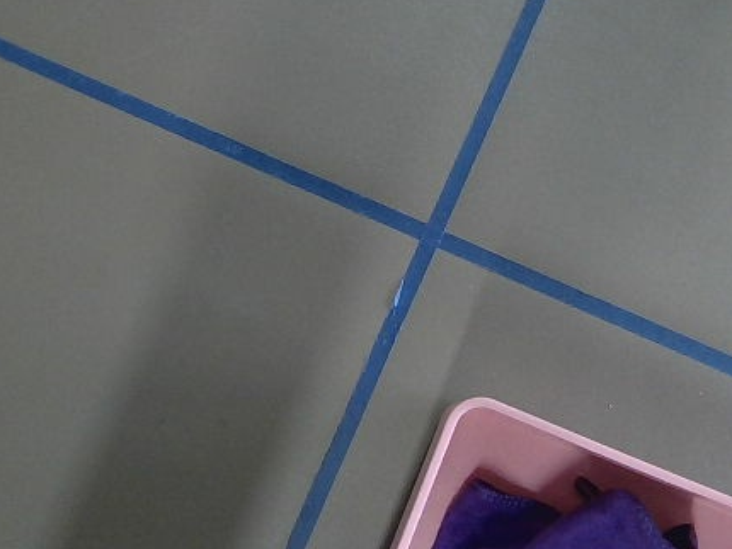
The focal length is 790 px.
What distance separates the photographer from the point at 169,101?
443 millimetres

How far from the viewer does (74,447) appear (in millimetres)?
432

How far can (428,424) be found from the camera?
0.429 m

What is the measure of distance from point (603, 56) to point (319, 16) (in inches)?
6.46

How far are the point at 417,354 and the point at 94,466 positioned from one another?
0.183 meters

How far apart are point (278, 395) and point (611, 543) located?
0.609 ft

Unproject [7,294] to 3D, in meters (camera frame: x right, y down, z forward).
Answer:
(-0.194, 0.011, 0.438)

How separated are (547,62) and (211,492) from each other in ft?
0.990

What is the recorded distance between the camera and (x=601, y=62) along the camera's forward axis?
1.446 ft

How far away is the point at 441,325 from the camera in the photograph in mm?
433

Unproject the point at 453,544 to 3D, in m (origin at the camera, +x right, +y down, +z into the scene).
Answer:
(0.046, 0.140, 0.411)

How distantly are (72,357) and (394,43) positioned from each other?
24.8 centimetres

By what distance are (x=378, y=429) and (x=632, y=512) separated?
0.445 ft

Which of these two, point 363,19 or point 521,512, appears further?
point 363,19

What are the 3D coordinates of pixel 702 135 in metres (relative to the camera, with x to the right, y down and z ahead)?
(0.191, -0.079, 0.437)

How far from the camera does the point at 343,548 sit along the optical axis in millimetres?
426

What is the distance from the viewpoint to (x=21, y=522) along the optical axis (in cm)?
43.0

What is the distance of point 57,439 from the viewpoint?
43.2cm

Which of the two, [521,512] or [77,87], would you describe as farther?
[77,87]

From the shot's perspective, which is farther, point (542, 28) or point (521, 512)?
point (542, 28)

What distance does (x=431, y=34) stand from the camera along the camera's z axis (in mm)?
443
